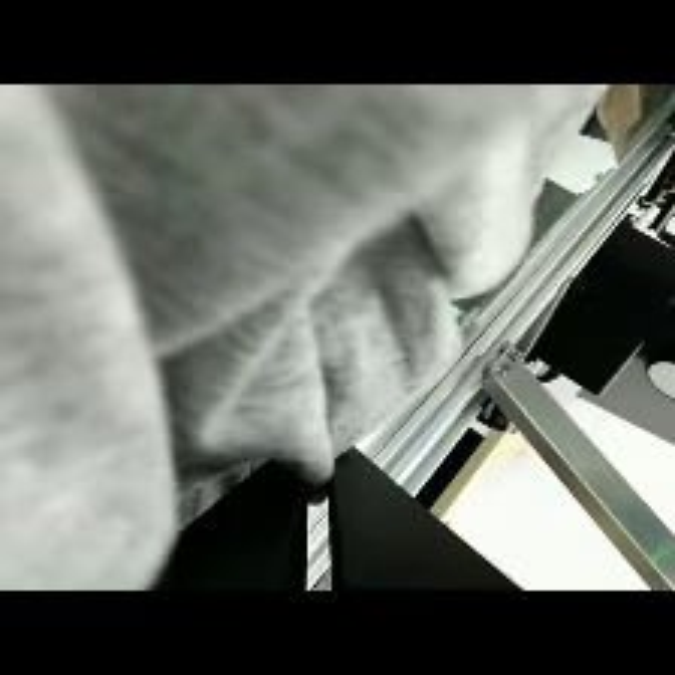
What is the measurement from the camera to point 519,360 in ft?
1.628

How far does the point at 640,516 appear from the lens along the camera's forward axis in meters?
0.433

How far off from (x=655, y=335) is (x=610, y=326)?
0.033 m

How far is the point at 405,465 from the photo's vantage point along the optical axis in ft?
1.452

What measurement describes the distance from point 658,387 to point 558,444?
0.618 feet

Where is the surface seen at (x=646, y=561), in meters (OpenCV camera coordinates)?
(0.191, 0.123, 0.417)

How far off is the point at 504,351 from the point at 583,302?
0.130 meters

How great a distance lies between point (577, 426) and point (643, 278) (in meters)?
0.160

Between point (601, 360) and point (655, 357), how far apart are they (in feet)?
0.140

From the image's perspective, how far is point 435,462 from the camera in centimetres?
58.8

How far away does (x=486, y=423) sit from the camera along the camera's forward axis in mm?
658

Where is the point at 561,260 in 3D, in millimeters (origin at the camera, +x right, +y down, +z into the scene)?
(185, -66, 541)

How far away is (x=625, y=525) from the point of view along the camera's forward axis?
0.426 metres

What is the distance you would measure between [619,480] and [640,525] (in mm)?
30

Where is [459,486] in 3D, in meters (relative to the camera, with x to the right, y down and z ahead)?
(0.154, 0.146, 0.769)

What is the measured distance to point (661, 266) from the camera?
1.836 ft

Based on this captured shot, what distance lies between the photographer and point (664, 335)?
55.5 cm

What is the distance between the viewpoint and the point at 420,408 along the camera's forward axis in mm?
449
